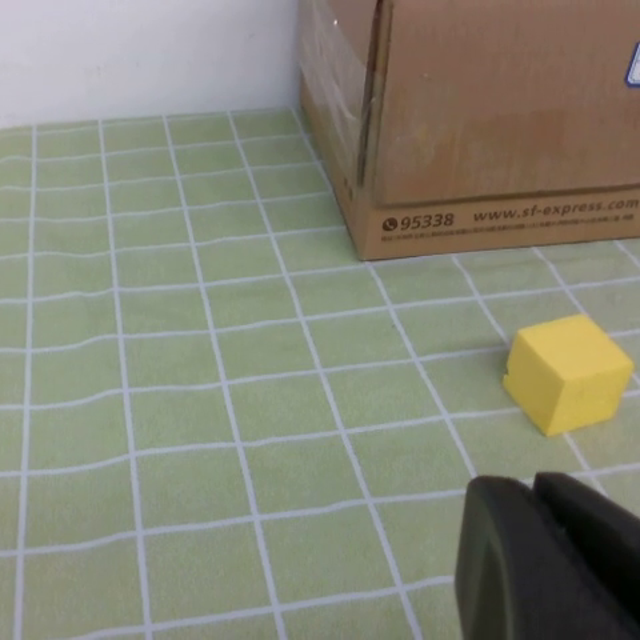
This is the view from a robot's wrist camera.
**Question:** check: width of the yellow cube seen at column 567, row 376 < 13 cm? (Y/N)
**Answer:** Y

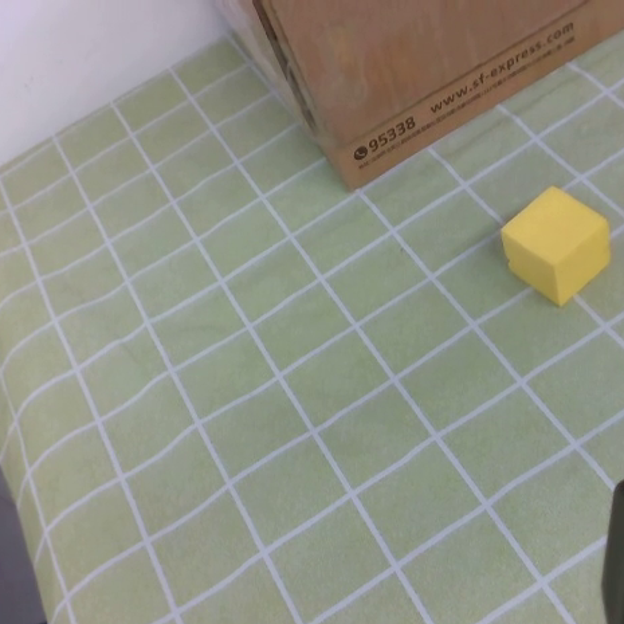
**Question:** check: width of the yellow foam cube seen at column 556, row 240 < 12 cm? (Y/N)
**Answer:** Y

